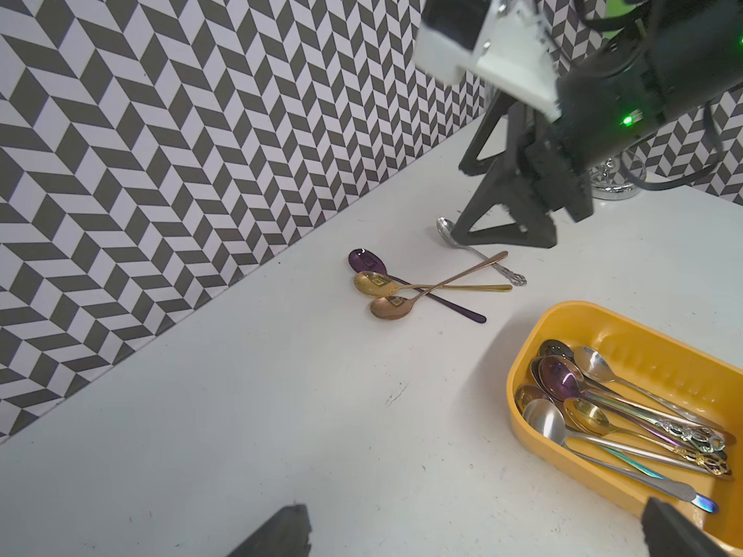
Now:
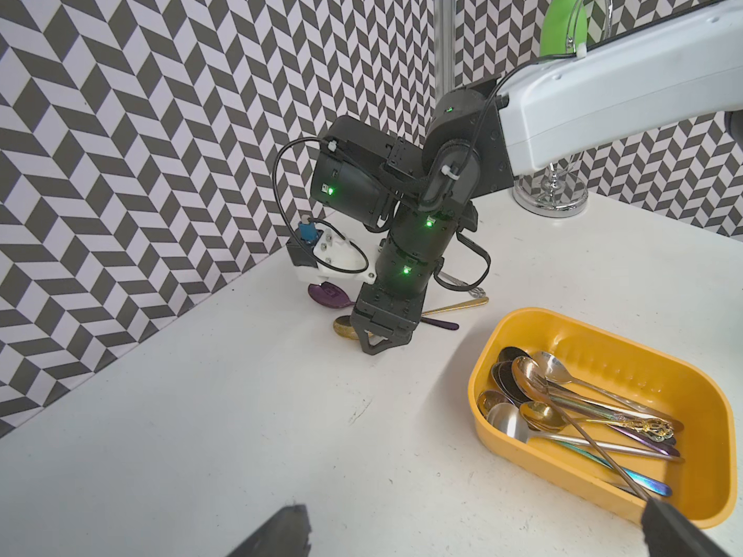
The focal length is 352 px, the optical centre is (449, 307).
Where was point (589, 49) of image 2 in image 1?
moved
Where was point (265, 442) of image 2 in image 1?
[303, 417]
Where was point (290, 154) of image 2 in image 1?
[333, 127]
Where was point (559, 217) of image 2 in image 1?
[611, 199]
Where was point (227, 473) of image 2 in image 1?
[268, 444]
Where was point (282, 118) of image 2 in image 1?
[326, 90]
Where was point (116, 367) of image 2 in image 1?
[171, 333]
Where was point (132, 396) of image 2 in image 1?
[185, 362]
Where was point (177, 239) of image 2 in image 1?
[225, 213]
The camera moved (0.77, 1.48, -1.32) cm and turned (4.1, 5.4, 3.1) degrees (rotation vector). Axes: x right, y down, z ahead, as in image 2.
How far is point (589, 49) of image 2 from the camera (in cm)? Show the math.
Match in image 1: it moved, so can't triangulate
Estimated depth ≈ 24.2 cm
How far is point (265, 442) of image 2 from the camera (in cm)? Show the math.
Match in image 1: (303, 417)
Lens distortion: small, but non-square pixels can throw off triangulation
Estimated depth ≈ 36.6 cm
